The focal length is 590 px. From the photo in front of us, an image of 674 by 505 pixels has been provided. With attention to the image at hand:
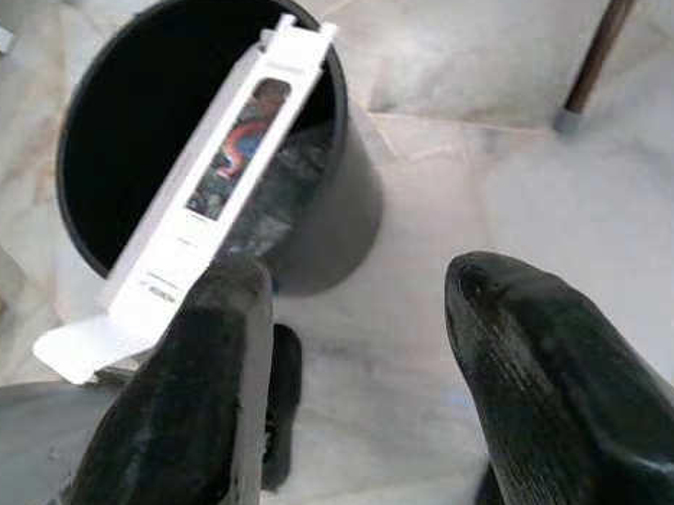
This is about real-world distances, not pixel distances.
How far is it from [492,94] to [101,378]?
569 mm

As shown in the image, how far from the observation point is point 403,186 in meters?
0.75

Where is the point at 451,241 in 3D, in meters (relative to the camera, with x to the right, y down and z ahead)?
(0.138, -0.014, 0.723)

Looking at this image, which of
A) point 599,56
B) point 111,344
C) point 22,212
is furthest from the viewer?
point 22,212

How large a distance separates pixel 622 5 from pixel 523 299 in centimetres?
64.9

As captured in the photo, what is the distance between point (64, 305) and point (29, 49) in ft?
1.55

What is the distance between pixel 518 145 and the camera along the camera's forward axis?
717mm

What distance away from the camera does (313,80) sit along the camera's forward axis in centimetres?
48.0

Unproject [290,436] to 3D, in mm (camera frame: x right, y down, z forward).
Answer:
(-60, 230, 734)

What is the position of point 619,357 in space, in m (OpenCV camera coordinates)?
(0.030, 0.011, 0.064)

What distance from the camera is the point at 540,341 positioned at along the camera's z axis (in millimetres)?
68

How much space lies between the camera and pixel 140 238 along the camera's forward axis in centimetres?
48.7

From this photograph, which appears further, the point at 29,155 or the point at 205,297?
the point at 29,155

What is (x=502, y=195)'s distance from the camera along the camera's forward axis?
2.342ft

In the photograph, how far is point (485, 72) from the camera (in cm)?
74.1

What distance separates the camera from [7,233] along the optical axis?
3.126 feet

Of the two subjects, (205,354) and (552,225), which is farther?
(552,225)

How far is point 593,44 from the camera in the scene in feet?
2.07

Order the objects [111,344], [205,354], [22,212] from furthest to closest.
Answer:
1. [22,212]
2. [111,344]
3. [205,354]

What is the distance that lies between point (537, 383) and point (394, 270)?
67.2 cm

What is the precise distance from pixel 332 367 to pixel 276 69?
390mm

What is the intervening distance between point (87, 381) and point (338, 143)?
0.870 ft

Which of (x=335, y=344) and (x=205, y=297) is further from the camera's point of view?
(x=335, y=344)
